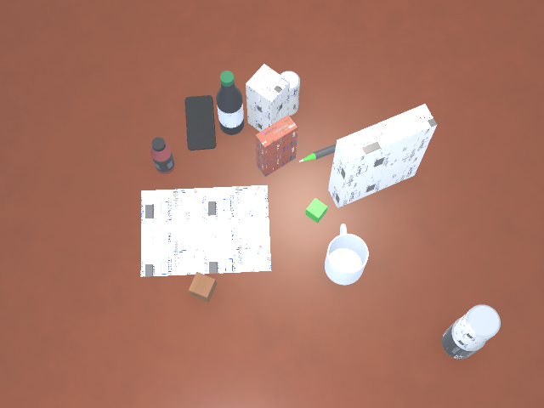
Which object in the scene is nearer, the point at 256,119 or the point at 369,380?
the point at 369,380

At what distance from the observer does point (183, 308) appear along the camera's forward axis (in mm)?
1771

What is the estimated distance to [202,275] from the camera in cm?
174.9

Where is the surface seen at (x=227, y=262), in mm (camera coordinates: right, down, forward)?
(-102, 133, 1808)

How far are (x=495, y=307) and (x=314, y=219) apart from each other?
0.452 meters

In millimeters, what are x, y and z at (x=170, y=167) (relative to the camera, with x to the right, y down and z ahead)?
(-239, -85, 1863)

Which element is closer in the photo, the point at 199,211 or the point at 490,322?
the point at 490,322

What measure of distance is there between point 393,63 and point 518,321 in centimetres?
70.1

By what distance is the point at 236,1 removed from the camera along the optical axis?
2.053 metres

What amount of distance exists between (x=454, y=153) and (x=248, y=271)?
1.882ft

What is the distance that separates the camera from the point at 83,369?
1724mm

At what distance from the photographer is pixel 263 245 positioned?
1.822 m

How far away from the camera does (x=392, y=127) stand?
1622mm

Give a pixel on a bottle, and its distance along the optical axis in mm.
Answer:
(162, 155), 1794 mm

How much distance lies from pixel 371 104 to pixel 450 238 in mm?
385

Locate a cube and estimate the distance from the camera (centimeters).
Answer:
(202, 286), 174.1 centimeters

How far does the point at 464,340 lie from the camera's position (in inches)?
62.55

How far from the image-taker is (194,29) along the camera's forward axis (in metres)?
2.023
